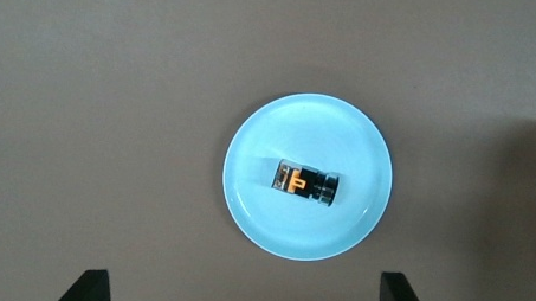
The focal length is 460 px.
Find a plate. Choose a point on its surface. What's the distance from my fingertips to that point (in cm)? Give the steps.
Where the fingertips would meet: pixel (244, 297), depth ~ 16.4 cm
Plate: pixel (321, 133), depth ~ 51.3 cm
Ahead = object depth - fingertip depth = 51.3 - 16.4 = 34.9 cm
Right of the fingertips ~ 6.4 cm
Down from the fingertips ~ -5.1 cm
Distance = sqrt(ahead**2 + right**2 + down**2) = sqrt(34.9**2 + 6.4**2 + (-5.1)**2) = 35.8 cm
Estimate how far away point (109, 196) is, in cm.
51.4
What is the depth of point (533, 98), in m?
0.524
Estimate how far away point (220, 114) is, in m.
0.511
